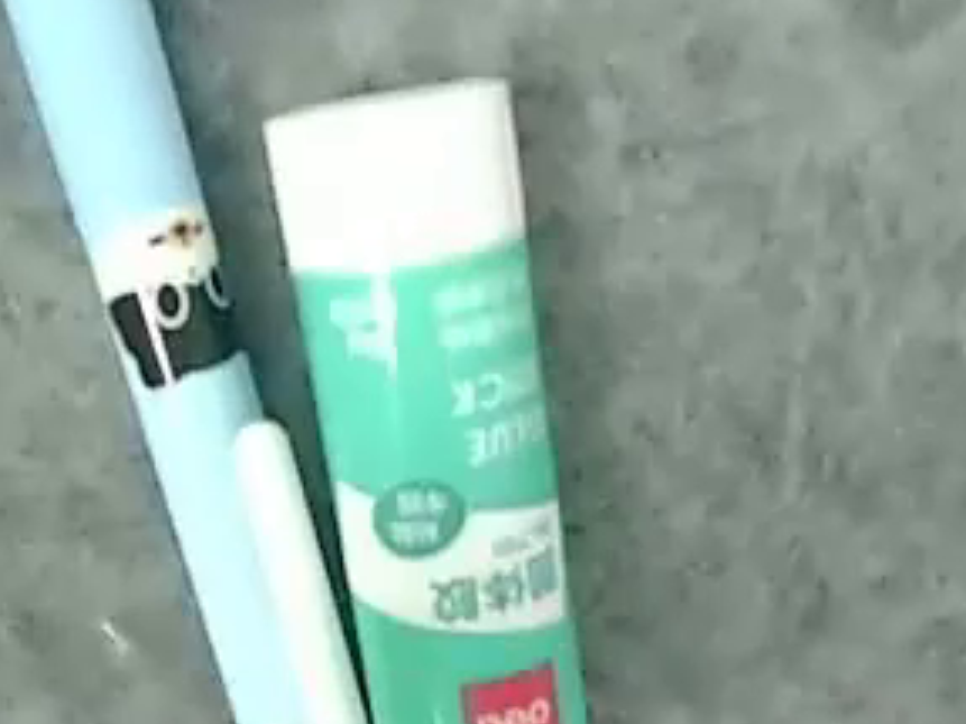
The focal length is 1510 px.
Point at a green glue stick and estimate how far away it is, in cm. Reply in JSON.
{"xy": [402, 190], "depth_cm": 12.2}
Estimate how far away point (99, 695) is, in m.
0.148
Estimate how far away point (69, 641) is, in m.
0.146
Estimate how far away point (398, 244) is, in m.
0.123
